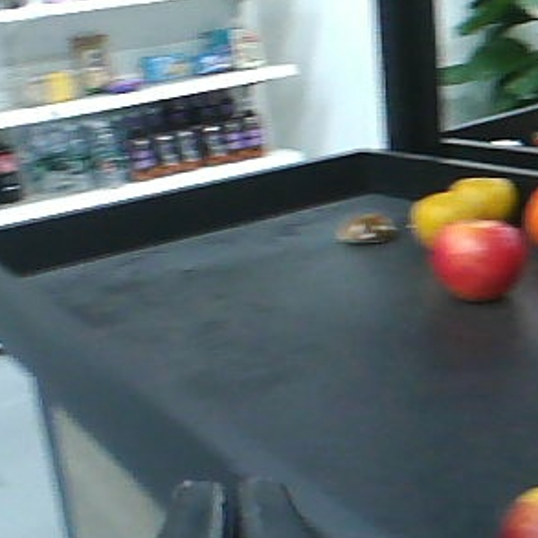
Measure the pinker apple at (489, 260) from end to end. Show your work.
Actual size ≈ 9.7 cm
Edge pixels: (432, 260), (526, 260)
Size in pixels = 526 - 432 = 94 px
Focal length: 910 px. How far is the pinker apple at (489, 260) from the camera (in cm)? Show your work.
Distance = focal length · actual size / size in pixels = 910 · 9.7 / 94 = 93.9 cm
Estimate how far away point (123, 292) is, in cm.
115.4
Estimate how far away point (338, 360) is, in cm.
89.0
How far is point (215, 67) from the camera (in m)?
3.243
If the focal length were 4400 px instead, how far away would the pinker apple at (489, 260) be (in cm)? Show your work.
Distance = focal length · actual size / size in pixels = 4400 · 9.7 / 94 = 454.0 cm
